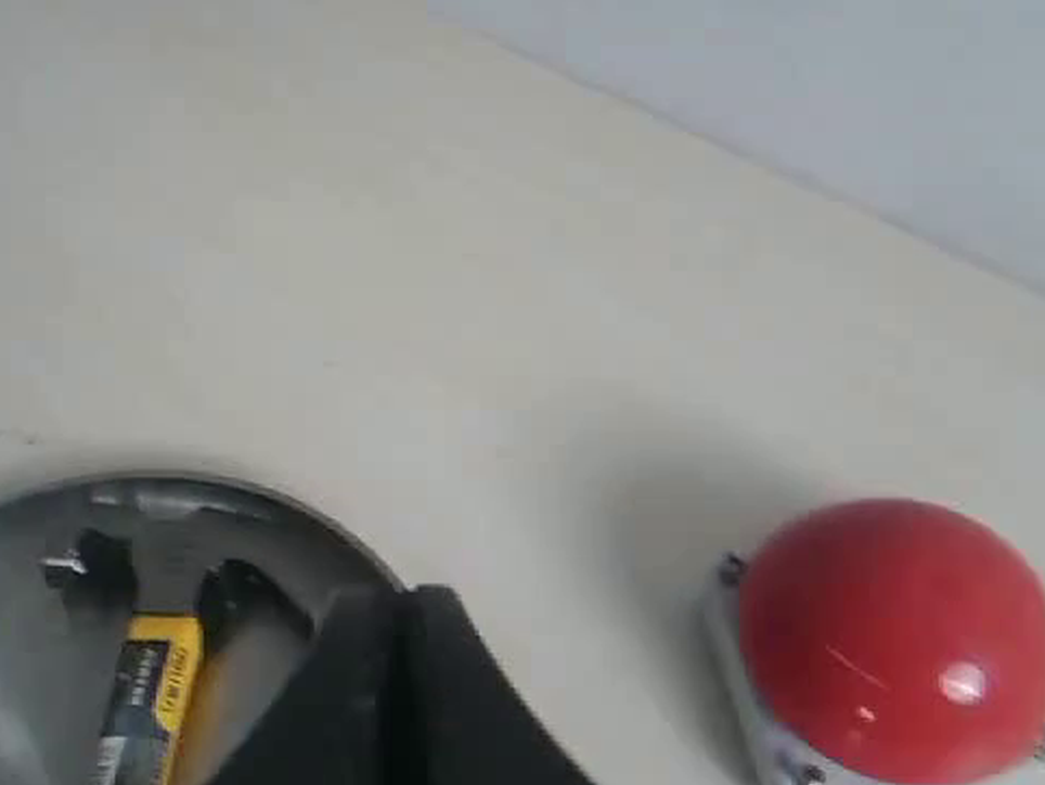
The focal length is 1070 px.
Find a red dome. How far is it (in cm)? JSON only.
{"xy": [900, 642], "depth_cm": 30.0}
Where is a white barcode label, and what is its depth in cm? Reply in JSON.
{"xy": [111, 747], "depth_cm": 36.1}
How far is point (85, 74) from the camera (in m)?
0.620
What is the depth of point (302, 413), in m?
0.448
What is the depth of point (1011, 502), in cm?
39.6
